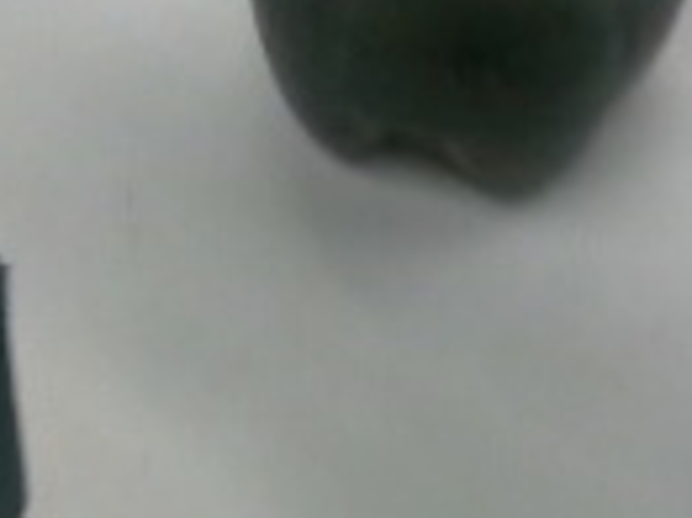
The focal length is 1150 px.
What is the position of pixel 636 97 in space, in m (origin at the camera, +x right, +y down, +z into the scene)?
(0.046, -0.026, 0.178)

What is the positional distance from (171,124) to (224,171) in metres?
0.013

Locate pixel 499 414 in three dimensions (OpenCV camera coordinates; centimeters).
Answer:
(2.0, 2.0, 15.0)

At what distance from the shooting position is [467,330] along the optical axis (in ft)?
0.514

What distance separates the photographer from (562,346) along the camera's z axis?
155 mm

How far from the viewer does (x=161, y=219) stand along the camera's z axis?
0.169m

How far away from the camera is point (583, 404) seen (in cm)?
15.0

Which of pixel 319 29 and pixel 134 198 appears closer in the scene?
pixel 319 29

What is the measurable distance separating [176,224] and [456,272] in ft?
0.134

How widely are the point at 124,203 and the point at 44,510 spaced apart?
0.047 m

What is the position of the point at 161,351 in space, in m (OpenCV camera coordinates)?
(-0.024, 0.012, 0.157)

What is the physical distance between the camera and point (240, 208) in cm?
17.0

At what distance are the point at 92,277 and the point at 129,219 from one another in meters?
0.011

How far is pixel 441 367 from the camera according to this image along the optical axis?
0.154 meters

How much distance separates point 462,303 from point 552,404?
1.9 cm

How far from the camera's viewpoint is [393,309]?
15.9 centimetres

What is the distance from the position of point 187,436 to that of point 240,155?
0.046 m

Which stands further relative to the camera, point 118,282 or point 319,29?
point 118,282

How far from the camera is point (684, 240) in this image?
0.163 meters

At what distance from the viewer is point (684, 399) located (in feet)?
0.491
